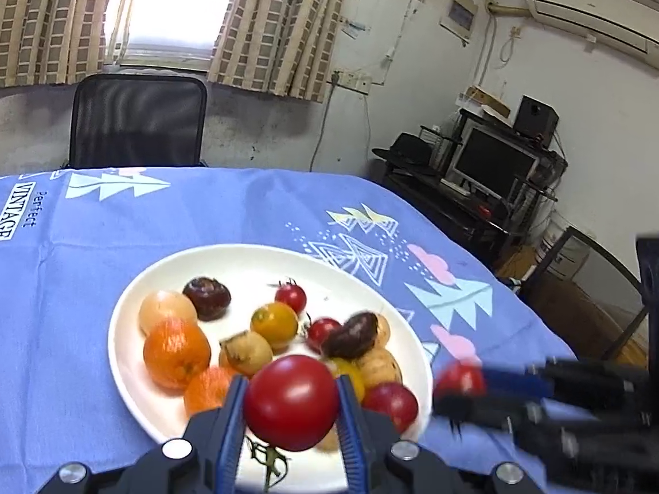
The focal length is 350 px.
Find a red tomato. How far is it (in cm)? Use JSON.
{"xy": [291, 404], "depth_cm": 9.8}
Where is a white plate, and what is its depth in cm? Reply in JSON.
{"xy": [246, 269], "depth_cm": 34.2}
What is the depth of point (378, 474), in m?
0.068
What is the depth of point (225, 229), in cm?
43.0
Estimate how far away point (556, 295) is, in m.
1.097
